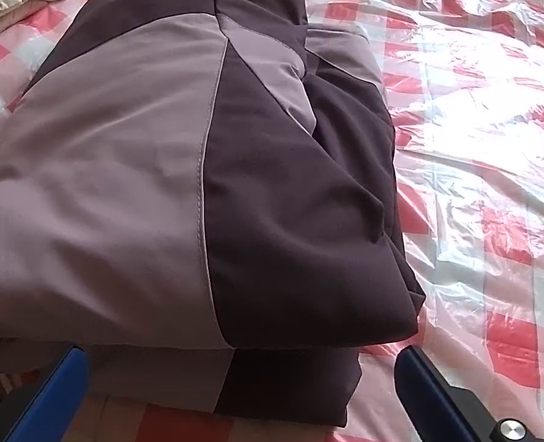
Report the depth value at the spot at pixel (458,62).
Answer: Approx. 18.7in.
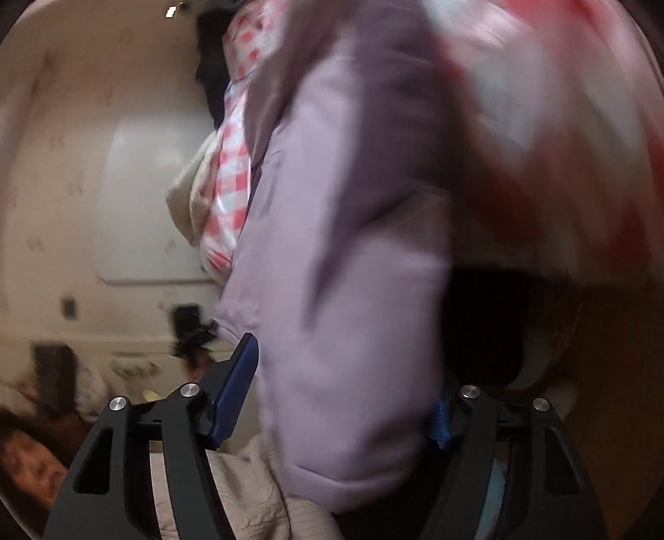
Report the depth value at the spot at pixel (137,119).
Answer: Approx. 35.6in.
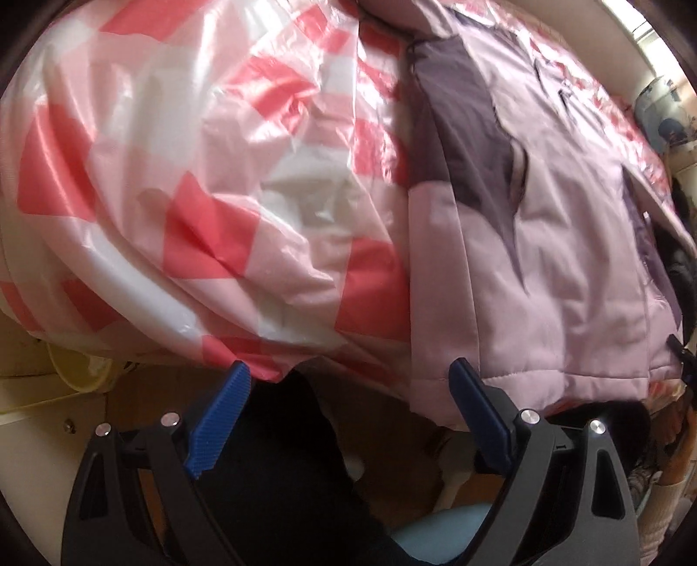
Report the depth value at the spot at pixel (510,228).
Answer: Approx. 6.5in.
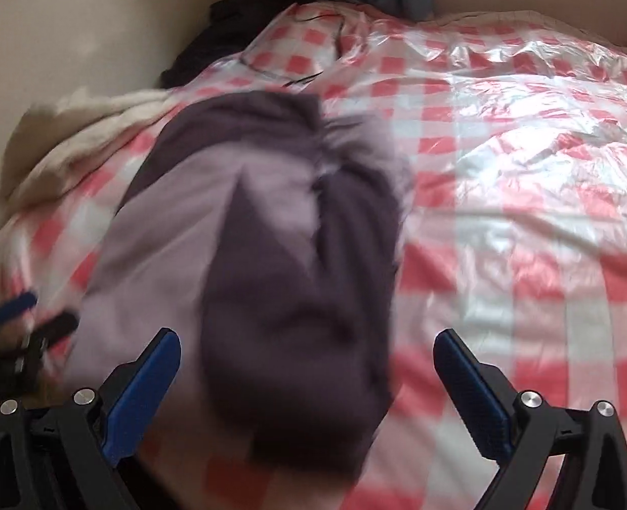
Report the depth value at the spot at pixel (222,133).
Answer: Approx. 8.6in.
